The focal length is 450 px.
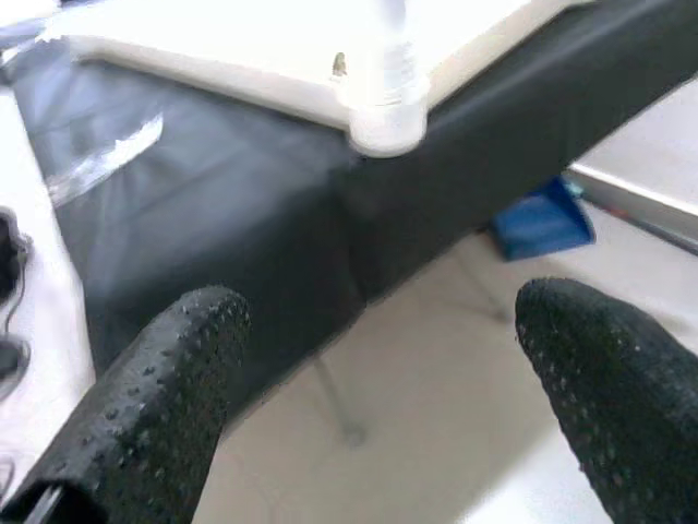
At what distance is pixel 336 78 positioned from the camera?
11.52 inches

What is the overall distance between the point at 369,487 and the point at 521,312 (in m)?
0.851

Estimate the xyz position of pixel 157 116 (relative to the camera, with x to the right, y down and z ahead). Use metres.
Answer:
(-0.177, -0.130, 0.401)

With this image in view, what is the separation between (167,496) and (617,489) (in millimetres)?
69

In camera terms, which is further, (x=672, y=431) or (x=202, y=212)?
(x=202, y=212)

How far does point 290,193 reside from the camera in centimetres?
28.7

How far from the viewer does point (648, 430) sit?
62mm

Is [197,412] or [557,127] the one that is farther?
[557,127]

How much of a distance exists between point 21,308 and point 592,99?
1.546ft

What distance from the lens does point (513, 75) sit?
350 mm

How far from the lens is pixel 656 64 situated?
1.387 ft

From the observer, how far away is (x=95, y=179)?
33.7cm

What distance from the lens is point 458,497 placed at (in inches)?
31.85

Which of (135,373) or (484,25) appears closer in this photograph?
(135,373)

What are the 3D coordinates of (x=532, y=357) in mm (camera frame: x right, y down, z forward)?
(39, 21, 97)

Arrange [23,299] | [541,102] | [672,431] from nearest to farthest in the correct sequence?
[672,431] → [23,299] → [541,102]

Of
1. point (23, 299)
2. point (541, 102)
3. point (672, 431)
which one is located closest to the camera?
point (672, 431)

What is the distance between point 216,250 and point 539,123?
0.281m

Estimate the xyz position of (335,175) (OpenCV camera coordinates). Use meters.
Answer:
(-0.011, -0.056, 0.292)

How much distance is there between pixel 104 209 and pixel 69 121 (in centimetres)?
18.4

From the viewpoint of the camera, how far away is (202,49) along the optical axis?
0.395 m

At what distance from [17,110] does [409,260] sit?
44.7 centimetres

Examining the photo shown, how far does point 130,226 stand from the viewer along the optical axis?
0.941 ft
